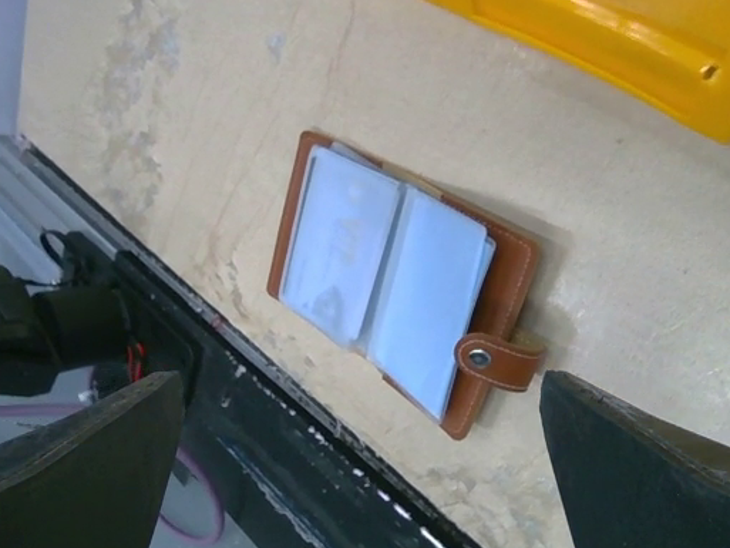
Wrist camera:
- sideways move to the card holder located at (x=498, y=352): 57 millimeters to the right
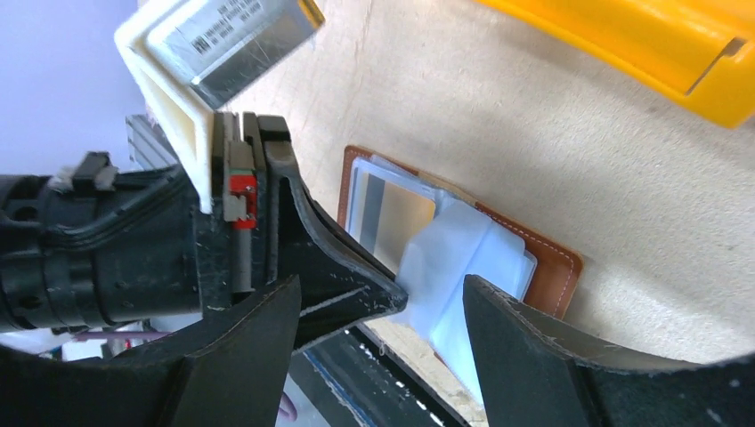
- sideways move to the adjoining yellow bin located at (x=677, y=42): 79 millimeters to the right
